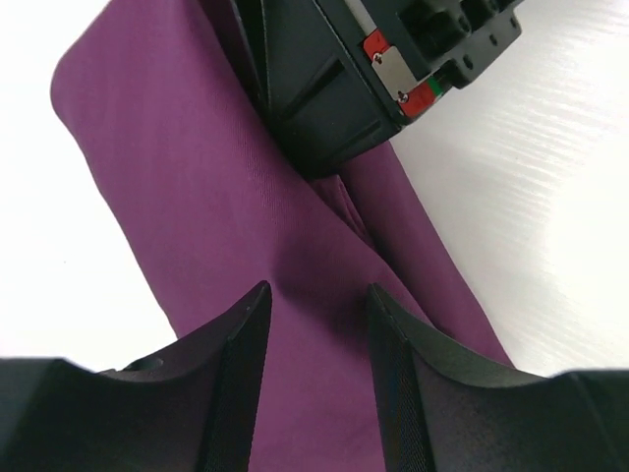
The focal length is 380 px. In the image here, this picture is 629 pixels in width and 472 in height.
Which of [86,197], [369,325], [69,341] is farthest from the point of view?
[69,341]

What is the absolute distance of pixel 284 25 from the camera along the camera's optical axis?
111 millimetres

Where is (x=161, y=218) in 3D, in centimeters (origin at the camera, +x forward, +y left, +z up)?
(21.6, 9.0, 1.1)

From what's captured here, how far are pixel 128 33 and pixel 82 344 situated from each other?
40.1 cm

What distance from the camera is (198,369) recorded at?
70 mm

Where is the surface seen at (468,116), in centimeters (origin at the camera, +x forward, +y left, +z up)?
(19.3, -7.5, 6.2)

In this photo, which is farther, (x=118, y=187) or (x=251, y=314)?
(x=118, y=187)

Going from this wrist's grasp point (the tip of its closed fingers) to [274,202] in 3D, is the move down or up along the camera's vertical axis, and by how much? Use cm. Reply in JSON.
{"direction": "up", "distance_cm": 3.4}

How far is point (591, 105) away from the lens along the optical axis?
170 millimetres

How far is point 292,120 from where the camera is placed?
0.448 feet

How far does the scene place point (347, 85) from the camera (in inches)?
4.27

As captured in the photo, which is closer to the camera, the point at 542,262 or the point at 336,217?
the point at 336,217

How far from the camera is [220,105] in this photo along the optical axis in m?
0.150

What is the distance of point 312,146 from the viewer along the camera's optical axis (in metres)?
0.137

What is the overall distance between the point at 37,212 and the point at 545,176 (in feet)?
1.538

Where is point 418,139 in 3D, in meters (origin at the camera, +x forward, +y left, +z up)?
(0.207, -0.052, 0.054)

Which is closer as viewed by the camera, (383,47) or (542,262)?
(383,47)

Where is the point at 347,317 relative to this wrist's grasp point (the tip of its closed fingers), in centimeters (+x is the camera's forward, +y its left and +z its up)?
(0.9, -1.2, -1.2)

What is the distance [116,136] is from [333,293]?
0.154m

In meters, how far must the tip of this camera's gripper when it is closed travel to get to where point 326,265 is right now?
0.011

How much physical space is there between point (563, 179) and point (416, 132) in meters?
0.075

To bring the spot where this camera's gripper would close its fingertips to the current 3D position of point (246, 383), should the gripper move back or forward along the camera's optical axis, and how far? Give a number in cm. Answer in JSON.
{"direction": "back", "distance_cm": 4.7}

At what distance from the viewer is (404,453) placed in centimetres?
8.3

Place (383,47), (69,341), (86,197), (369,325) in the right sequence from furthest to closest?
(69,341) → (86,197) → (369,325) → (383,47)

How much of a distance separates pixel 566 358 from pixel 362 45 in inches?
8.11

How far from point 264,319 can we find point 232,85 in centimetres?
9.1

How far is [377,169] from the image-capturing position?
179 millimetres
